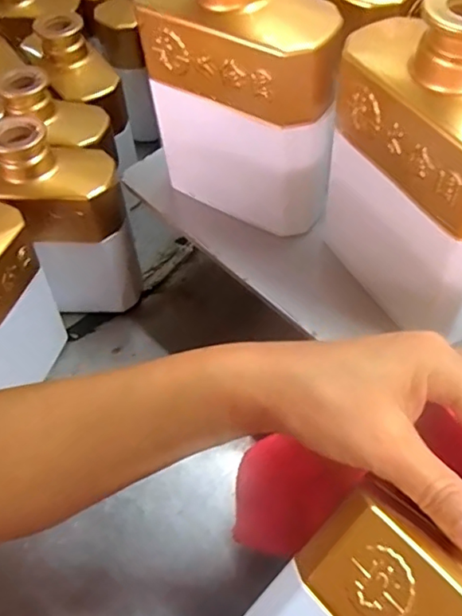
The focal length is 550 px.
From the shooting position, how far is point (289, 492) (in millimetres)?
320

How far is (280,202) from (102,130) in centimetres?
16.0

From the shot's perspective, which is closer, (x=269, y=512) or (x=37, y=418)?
(x=37, y=418)

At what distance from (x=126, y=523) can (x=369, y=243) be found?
0.242 m

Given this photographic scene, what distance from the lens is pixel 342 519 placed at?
0.237 metres

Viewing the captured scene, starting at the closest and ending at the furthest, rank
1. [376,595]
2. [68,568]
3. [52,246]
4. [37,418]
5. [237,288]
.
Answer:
[376,595], [37,418], [68,568], [52,246], [237,288]

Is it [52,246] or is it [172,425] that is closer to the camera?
[172,425]

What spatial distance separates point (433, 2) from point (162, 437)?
0.694 ft

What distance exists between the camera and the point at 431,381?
8.94 inches

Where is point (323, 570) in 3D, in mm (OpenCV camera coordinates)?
(38, 107, 231)

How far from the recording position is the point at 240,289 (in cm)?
47.2

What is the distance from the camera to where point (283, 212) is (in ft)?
1.127

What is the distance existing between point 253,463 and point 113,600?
4.89 inches

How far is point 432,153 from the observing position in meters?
0.223

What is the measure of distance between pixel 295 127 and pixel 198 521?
25.7 cm

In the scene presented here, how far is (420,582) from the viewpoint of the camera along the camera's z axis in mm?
213

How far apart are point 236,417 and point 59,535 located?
7.65 inches

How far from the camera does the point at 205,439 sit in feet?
0.841

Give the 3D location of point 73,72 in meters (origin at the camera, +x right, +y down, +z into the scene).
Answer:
(-0.128, -0.192, 0.446)

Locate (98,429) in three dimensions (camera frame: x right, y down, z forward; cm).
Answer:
(-5.7, 5.2, 24.5)

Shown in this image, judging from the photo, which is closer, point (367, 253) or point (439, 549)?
point (439, 549)

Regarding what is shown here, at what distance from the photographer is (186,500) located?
385mm

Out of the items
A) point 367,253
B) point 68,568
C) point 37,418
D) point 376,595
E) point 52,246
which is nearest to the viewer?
point 376,595
